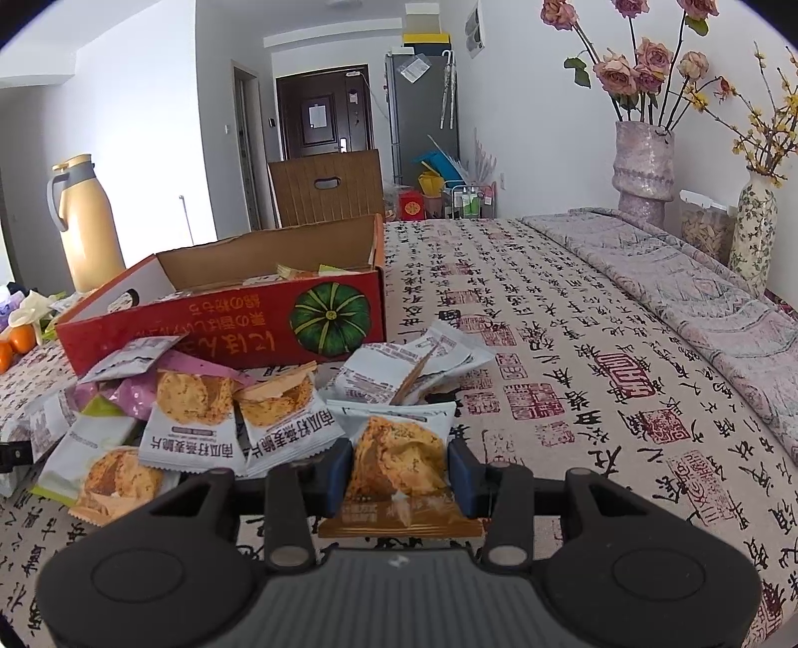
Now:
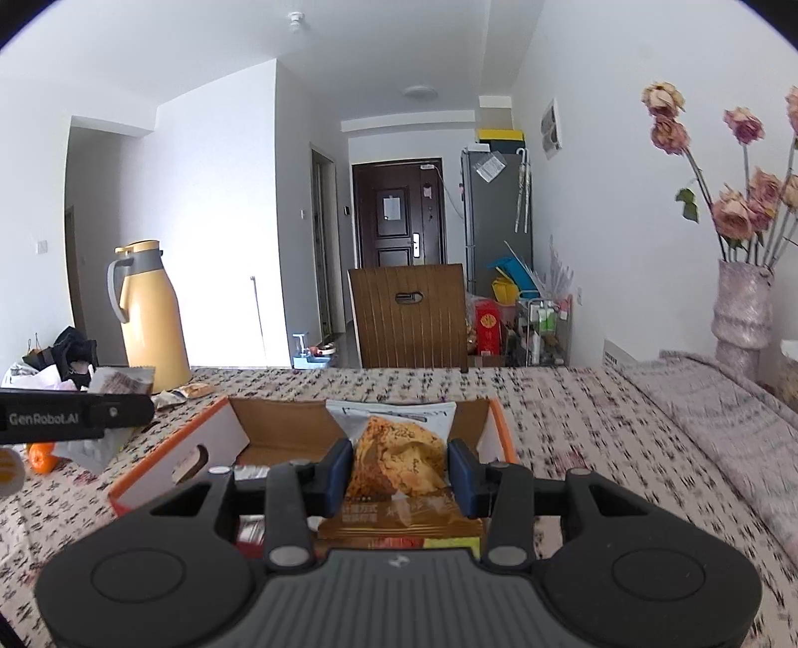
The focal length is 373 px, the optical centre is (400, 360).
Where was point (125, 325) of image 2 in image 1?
[65, 235]
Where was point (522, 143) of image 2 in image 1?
[448, 45]
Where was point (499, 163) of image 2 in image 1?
[424, 64]
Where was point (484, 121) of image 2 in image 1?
[410, 27]
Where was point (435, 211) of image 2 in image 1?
[362, 115]
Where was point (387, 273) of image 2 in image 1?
[305, 163]
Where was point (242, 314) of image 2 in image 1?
[174, 234]
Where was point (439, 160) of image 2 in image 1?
[365, 66]
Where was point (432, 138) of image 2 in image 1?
[358, 46]
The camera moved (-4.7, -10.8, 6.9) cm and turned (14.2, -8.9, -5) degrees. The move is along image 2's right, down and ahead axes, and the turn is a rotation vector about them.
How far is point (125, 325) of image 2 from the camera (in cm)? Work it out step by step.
Same point in image 1: (65, 235)
Lens distortion: too large to triangulate
Estimated depth ≈ 59.1 cm
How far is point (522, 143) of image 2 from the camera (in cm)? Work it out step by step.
Same point in image 1: (448, 45)
Lens distortion: too large to triangulate
Estimated depth ≈ 262.2 cm
